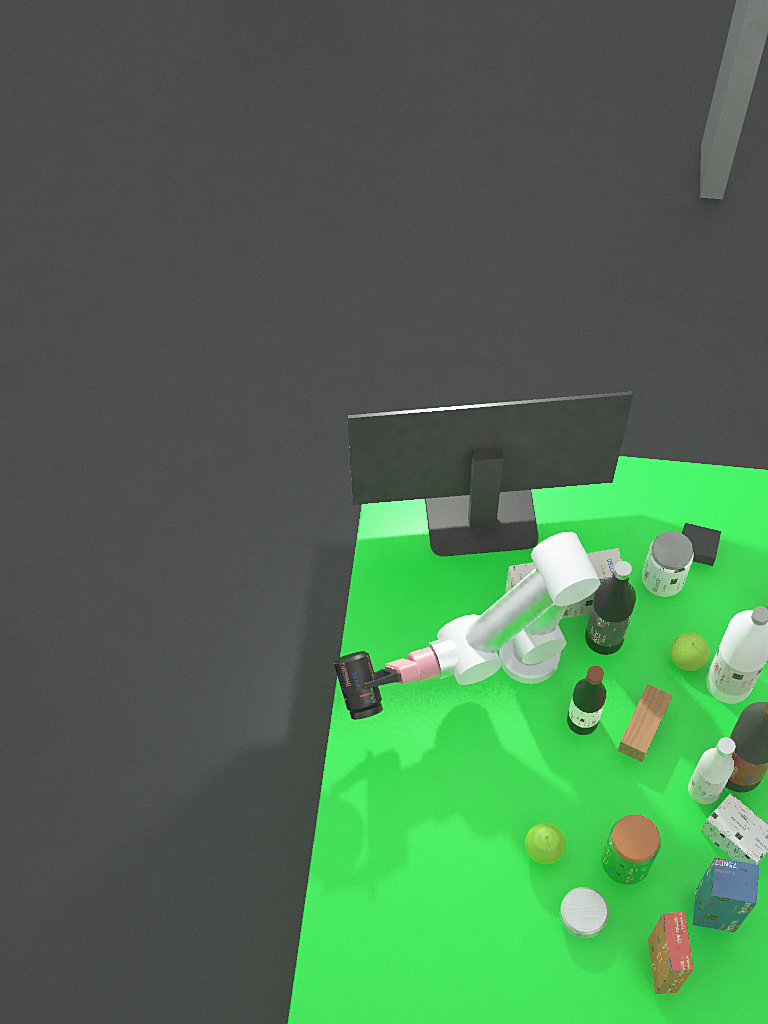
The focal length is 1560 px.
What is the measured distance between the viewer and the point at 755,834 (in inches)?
110.00

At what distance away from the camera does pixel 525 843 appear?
2823 millimetres

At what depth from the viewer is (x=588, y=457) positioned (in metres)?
3.010

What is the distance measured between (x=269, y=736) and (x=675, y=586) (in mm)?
1075

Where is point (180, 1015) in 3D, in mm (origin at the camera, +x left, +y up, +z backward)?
(433, -1071, -3321)

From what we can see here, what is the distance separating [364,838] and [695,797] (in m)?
0.616

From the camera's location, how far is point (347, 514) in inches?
153.46

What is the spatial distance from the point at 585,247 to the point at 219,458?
1.179 meters

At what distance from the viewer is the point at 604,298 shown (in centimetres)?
420.6

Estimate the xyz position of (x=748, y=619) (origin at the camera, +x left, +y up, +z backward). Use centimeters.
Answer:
(-64.5, -19.0, -276.3)

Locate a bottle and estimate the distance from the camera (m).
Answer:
(587, 702), 2.832 m

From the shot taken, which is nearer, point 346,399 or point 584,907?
point 584,907

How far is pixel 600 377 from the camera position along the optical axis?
408.4cm

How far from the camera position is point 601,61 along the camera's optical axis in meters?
4.619

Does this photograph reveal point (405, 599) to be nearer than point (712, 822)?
No

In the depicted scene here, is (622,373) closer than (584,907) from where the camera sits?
No

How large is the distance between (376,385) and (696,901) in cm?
175.1

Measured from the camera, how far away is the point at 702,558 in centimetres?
311.3
